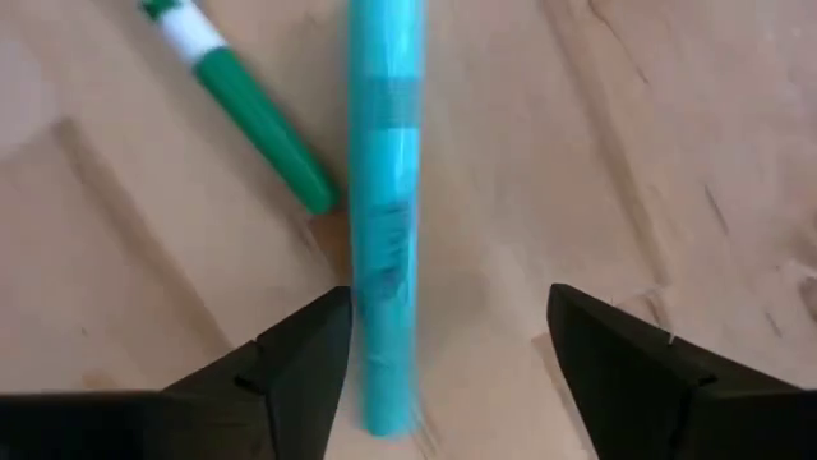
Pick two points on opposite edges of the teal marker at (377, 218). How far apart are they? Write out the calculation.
True size ≈ 1.7 cm
Endpoints: (350, 218), (416, 218)
Size in pixels = 416 − 350 = 66 px
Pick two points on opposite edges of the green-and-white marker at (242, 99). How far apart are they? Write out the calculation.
True size ≈ 1.2 cm
Endpoints: (226, 113), (261, 84)
Size in pixels = √((261 − 226)² + (113 − 84)²) = 45 px
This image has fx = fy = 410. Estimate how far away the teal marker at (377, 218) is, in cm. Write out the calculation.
Depth = focal length × true size ÷ size in pixels = 410 × 1.7 ÷ 66 = 10.6 cm
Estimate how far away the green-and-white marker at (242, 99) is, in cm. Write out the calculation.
Depth = focal length × true size ÷ size in pixels = 410 × 1.2 ÷ 45 = 10.9 cm
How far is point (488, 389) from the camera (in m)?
0.134
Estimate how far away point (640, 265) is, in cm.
12.0
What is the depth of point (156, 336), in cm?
13.3
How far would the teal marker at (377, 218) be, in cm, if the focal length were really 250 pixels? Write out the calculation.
Depth = focal length × true size ÷ size in pixels = 250 × 1.7 ÷ 66 = 6.4 cm
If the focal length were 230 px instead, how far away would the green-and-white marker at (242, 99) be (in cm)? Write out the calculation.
Depth = focal length × true size ÷ size in pixels = 230 × 1.2 ÷ 45 = 6.1 cm
